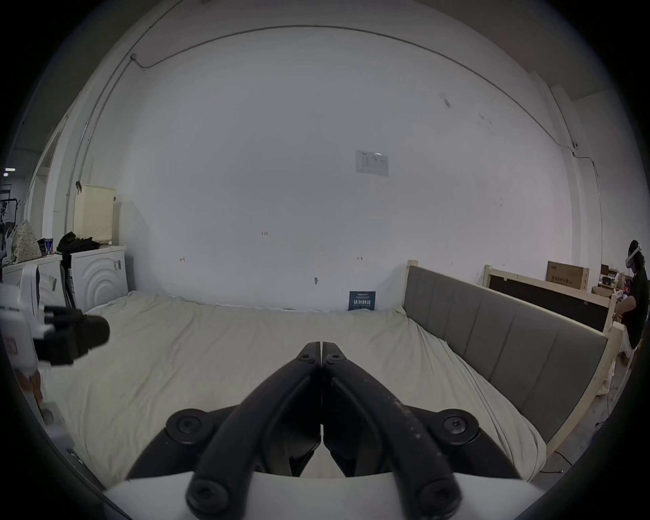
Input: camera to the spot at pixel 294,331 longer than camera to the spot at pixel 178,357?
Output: Yes
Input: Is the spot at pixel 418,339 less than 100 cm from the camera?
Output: Yes
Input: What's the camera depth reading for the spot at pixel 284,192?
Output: ~113.2 cm
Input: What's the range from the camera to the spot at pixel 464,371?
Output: ~46.4 cm
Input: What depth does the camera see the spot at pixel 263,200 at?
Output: ~113.0 cm
